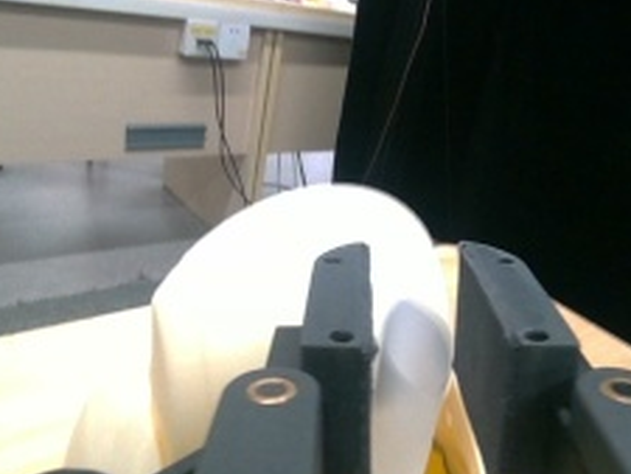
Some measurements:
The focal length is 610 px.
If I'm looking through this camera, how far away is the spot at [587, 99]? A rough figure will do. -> The spot at [587, 99] sits 128 cm from the camera.
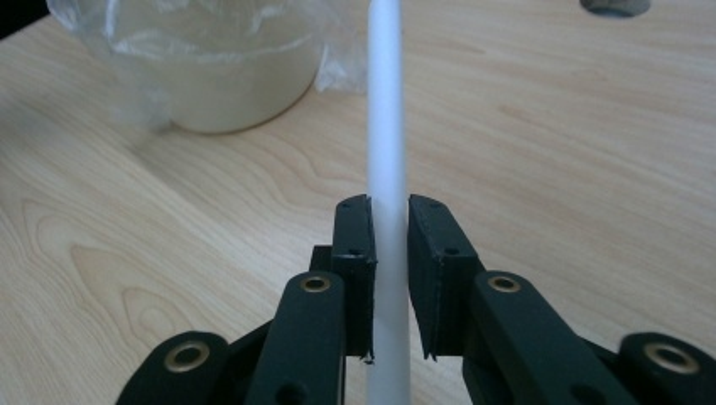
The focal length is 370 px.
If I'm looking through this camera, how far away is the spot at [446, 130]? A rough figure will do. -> The spot at [446, 130] sits 24 cm from the camera.
